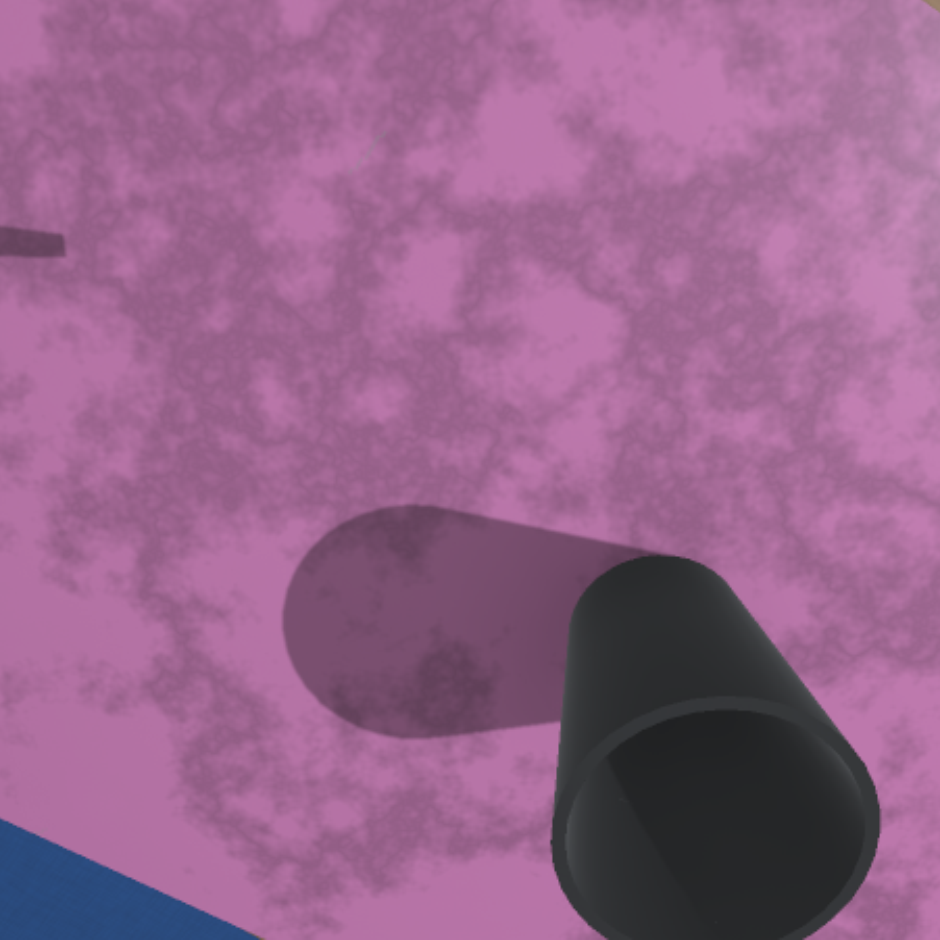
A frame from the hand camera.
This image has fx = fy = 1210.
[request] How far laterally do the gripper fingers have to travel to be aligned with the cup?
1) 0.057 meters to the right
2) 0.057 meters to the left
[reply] 1
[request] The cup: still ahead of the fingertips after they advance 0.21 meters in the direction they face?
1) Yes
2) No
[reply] 2
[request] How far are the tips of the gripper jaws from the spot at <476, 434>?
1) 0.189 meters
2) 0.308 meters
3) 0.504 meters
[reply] 1
